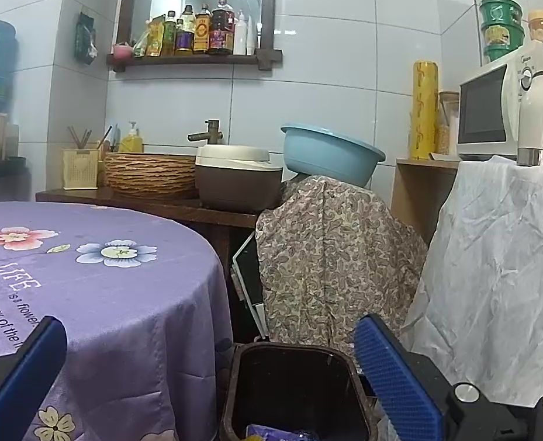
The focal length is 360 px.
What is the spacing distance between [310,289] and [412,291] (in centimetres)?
35.2

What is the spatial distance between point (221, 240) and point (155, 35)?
3.037 feet

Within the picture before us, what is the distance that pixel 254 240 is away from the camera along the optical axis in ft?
3.372

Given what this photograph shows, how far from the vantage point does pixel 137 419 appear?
33.3 centimetres

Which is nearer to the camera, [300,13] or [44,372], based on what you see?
[44,372]

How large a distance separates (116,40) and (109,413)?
158.4 cm

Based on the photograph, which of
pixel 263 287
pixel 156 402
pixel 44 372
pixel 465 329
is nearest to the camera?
pixel 44 372

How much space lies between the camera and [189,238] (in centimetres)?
67.3

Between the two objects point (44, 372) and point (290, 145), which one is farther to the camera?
point (290, 145)

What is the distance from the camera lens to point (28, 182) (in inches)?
44.46

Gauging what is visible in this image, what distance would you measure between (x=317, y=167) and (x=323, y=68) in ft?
1.817

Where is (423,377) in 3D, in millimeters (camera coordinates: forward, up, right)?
(82, -40, 41)

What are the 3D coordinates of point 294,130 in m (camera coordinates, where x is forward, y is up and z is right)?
(1.077, 0.273, 0.074)

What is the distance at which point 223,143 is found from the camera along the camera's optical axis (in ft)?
4.711

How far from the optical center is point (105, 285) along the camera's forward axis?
1.323ft

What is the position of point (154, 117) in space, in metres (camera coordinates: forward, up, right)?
(1.446, 0.446, -0.496)

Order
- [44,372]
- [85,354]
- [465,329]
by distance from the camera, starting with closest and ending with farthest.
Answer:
[44,372] < [85,354] < [465,329]

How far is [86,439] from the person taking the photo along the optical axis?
0.241 metres

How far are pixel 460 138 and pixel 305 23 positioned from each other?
78.2cm

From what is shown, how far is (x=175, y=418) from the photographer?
379 mm

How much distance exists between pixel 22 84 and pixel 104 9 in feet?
1.718

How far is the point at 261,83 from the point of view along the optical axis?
1384mm

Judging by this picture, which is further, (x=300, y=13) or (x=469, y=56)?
(x=300, y=13)
